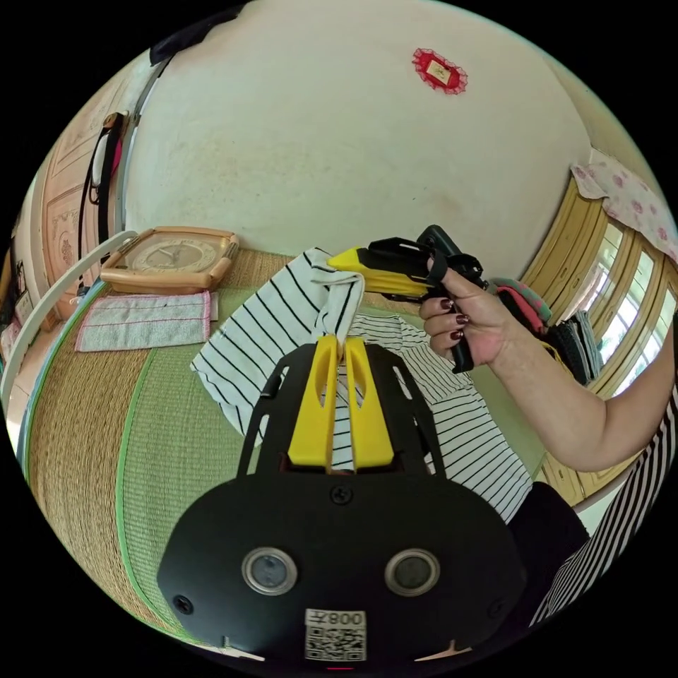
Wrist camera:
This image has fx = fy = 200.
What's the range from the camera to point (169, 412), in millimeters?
roughly 315 mm

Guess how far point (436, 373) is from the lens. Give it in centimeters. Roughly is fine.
roughly 73 cm

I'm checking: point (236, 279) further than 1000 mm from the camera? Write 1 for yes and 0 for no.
0

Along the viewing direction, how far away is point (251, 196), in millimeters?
roughly 723 mm

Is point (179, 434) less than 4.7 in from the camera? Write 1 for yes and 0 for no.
0

